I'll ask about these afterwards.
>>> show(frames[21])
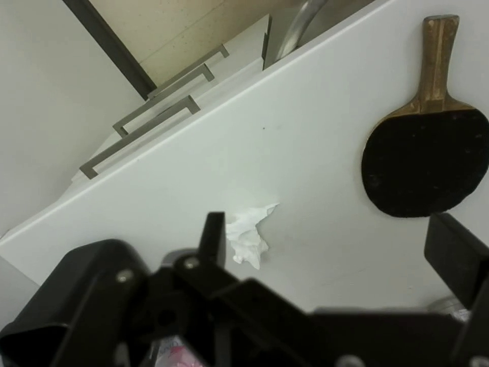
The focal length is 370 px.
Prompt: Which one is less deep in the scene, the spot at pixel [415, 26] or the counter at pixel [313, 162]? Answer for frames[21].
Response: spot at pixel [415, 26]

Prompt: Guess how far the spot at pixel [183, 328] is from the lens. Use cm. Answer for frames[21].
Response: 11.5

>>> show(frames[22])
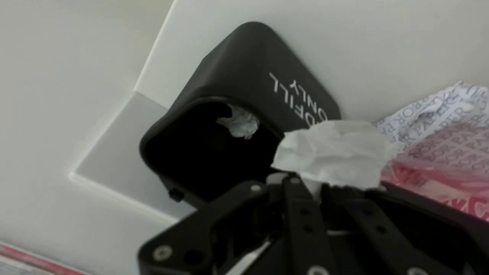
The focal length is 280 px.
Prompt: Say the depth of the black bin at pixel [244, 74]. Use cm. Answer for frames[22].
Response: 20.4

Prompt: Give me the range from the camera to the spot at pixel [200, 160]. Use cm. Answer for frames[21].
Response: 47.8

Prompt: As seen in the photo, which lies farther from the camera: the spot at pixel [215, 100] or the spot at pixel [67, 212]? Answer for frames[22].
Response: spot at pixel [67, 212]

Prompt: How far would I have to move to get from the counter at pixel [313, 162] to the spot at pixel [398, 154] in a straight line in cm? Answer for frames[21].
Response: 10.4

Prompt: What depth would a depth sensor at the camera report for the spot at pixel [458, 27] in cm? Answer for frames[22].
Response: 27.5

